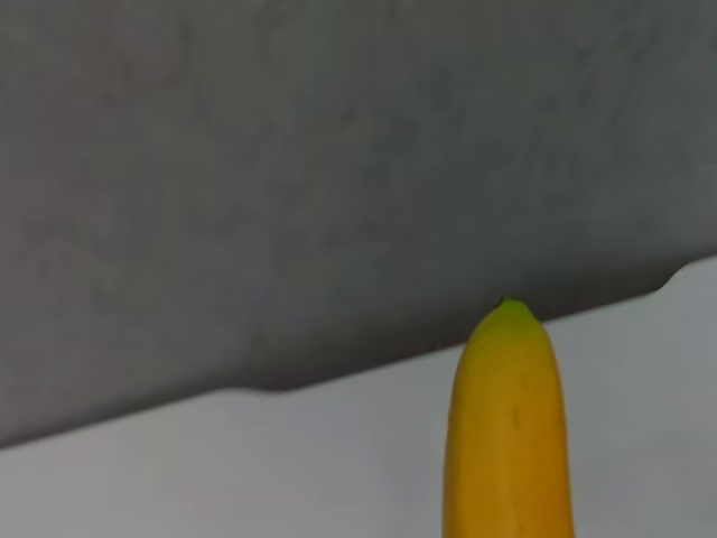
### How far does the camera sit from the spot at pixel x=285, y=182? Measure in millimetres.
482

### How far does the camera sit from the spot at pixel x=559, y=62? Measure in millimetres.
486

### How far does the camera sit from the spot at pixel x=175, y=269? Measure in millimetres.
494

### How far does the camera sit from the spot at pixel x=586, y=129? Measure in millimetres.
519

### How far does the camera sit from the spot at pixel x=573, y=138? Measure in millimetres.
520

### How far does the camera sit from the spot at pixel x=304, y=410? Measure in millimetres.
509

